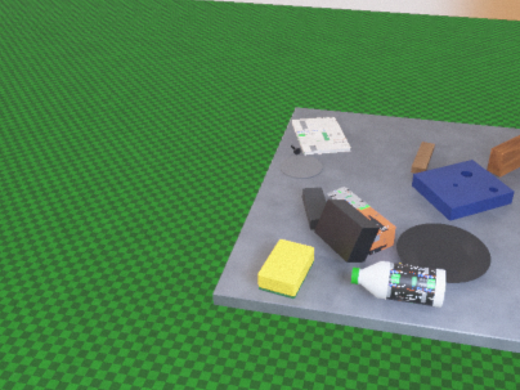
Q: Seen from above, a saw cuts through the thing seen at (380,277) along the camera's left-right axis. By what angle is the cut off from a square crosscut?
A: 75°
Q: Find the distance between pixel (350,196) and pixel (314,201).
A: 109 millimetres
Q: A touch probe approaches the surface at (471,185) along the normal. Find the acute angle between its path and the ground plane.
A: 90°
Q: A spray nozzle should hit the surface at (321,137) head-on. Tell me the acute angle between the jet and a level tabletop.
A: 90°
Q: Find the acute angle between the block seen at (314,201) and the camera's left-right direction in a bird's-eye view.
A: 85°
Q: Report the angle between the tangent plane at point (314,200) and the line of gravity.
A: 90°
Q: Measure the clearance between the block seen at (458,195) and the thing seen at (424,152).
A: 28 millimetres
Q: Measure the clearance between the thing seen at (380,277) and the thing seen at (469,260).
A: 10 millimetres
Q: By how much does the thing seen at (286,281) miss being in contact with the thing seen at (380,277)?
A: 86 millimetres
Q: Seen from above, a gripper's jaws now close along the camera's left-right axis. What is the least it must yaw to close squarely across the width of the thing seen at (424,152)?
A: 25°
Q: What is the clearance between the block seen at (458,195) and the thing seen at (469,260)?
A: 34 millimetres
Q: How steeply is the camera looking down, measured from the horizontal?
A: 35°
